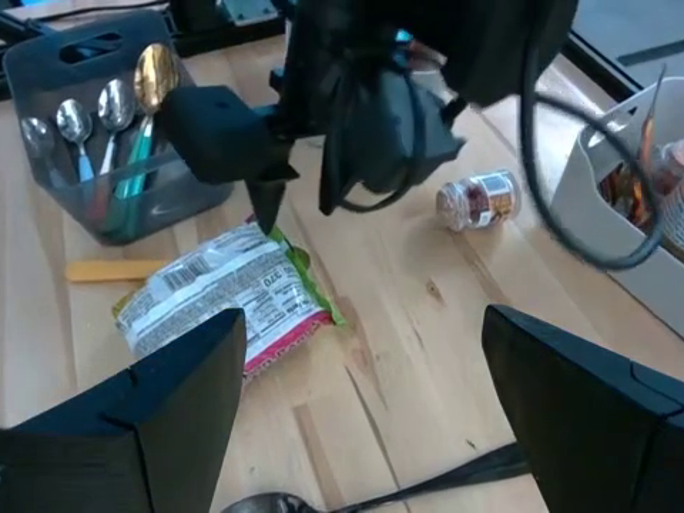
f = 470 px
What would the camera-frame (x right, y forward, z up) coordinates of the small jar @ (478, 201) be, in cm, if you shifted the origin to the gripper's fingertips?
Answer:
(10.1, 24.2, 5.8)
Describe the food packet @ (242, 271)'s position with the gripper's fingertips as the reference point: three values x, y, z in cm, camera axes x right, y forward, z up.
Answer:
(-6.8, 19.4, 0.7)
